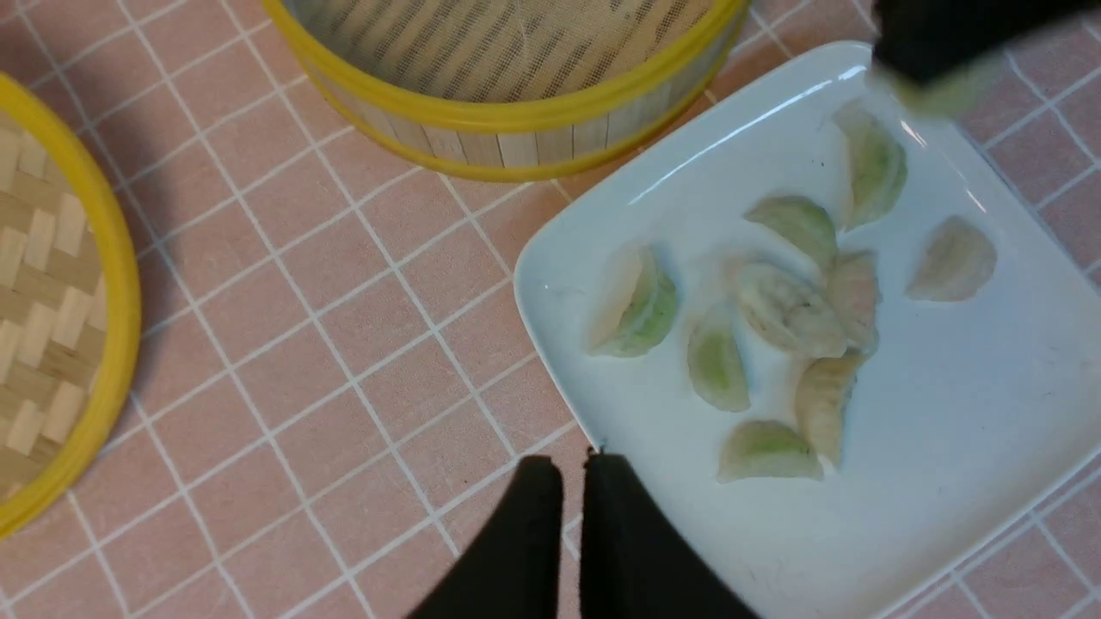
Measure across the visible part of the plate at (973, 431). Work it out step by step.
Real span ≈ 23.8 cm
Opposite edges: (664, 140), (982, 542)
Span in pixels = √((982 − 664)² + (542 − 140)²) = 513 px
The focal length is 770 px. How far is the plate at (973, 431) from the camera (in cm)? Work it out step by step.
Distance from the camera = focal length × real span / span in pixels = 770 × 23.8 / 513 = 35.7 cm
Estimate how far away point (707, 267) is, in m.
0.388
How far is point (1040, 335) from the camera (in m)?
0.375
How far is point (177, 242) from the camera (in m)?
0.404
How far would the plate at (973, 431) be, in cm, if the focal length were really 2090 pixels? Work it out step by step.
Distance from the camera = focal length × real span / span in pixels = 2090 × 23.8 / 513 = 97.0 cm
